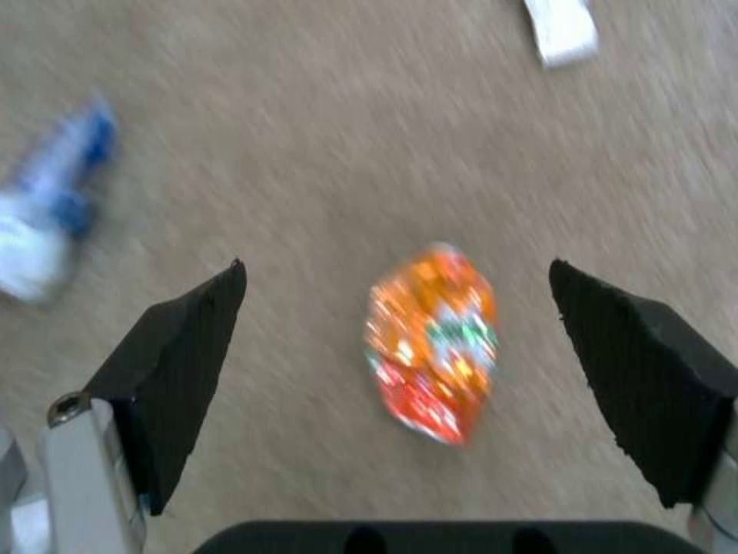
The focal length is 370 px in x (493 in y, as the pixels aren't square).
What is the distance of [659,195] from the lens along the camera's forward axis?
300 millimetres

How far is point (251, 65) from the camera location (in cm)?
31.6

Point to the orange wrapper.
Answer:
(432, 343)

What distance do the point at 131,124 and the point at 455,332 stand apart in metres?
0.30

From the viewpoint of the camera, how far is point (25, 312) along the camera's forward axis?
0.984ft

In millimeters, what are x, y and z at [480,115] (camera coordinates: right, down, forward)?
(89, -97, 301)

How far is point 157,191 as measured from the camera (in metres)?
0.31

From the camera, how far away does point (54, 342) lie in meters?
0.30

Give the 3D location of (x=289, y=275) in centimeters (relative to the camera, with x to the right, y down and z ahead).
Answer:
(-6.3, -0.1, 29.2)

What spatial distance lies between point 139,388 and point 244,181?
0.25 m

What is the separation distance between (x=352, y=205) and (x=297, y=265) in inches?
2.21

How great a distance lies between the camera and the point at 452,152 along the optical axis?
0.979 feet

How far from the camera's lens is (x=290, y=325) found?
0.29 meters

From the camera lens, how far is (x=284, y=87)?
0.31m

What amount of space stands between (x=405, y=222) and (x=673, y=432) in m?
0.23
